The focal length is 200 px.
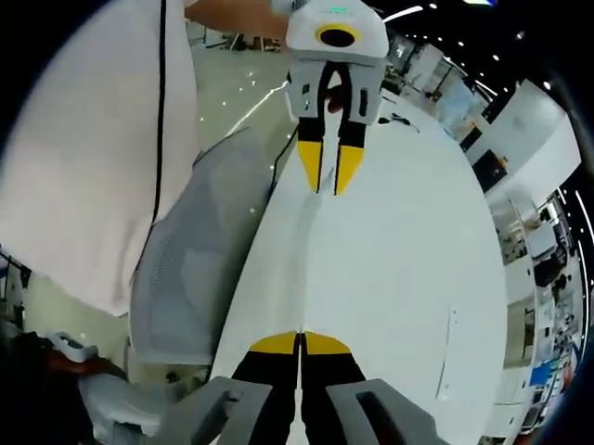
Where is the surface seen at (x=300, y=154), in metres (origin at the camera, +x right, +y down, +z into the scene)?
(0.002, -0.073, 0.160)

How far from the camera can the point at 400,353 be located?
34.6cm

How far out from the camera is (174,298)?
0.754ft

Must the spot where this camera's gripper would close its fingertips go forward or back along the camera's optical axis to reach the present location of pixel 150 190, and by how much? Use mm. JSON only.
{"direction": "forward", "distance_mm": 29}

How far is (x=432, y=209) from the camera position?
1.862ft

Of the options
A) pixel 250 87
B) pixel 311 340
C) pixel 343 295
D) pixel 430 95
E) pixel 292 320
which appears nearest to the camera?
pixel 311 340

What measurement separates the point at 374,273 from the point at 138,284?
43.9 centimetres

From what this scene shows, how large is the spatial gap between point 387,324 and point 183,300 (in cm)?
40.0

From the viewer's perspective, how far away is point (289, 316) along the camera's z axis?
343mm

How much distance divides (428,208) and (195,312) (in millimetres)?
715

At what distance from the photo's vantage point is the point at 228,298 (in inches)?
13.66

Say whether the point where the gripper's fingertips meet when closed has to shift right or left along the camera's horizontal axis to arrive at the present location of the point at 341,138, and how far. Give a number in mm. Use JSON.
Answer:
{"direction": "right", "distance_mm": 25}

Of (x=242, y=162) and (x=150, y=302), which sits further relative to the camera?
(x=242, y=162)

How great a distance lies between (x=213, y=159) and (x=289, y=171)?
9.07 inches

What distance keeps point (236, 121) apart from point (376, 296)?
7.216 feet

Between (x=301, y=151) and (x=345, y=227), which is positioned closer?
(x=301, y=151)

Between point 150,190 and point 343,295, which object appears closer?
point 150,190

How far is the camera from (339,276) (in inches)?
15.59

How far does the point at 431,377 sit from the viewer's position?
0.325 m

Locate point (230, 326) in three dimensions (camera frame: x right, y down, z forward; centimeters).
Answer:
(-12.1, 15.9, 31.2)

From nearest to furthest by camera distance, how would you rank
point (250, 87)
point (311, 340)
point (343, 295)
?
point (311, 340) → point (343, 295) → point (250, 87)

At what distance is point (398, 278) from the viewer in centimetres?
42.3

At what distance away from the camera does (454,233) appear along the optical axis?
55.3cm

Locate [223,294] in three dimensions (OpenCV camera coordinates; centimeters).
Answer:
(-13.8, 10.3, 33.2)

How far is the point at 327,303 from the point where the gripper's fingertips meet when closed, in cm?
25.4

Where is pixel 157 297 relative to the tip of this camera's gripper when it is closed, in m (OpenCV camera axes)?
(-0.196, 0.022, 0.073)

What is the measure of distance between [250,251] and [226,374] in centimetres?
24.4
